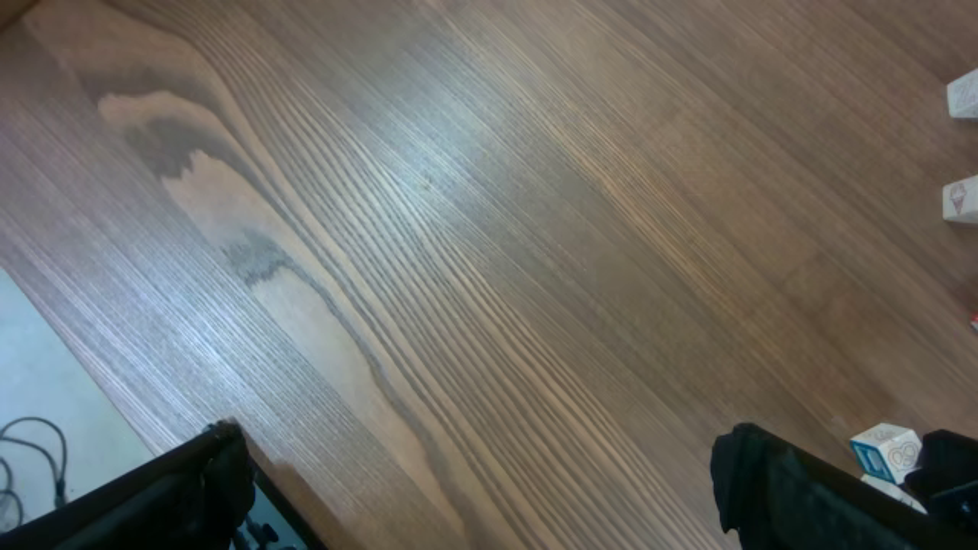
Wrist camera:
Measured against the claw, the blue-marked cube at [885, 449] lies right.
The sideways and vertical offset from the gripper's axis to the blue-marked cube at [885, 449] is 287 mm to the right and 198 mm down.
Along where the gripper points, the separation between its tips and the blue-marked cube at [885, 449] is 195 mm.
